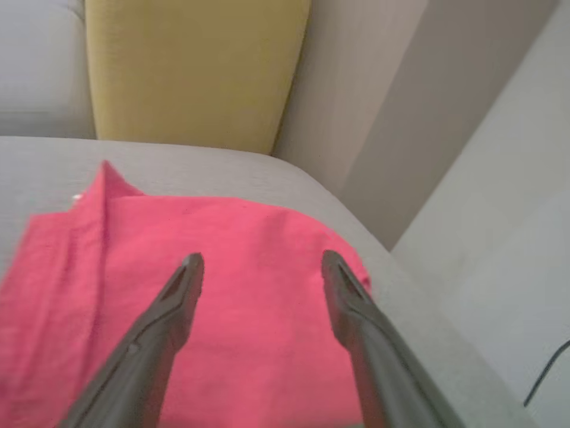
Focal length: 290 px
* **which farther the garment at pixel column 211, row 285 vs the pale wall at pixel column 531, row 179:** the pale wall
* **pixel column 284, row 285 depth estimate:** 6.9 in
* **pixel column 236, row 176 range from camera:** 14.1 in
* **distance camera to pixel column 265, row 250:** 7.4 in
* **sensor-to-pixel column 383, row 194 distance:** 20.6 in
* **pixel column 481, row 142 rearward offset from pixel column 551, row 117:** 2.8 in
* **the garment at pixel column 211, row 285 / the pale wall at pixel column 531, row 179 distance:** 20.5 in
